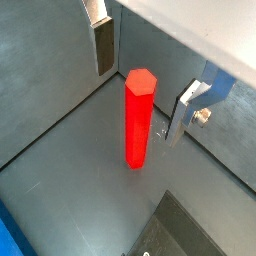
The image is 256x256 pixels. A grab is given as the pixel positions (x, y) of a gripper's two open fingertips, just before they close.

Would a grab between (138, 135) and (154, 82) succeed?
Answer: Yes

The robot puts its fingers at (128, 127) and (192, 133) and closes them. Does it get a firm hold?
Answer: No

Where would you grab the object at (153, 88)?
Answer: [[117, 101], [161, 106]]

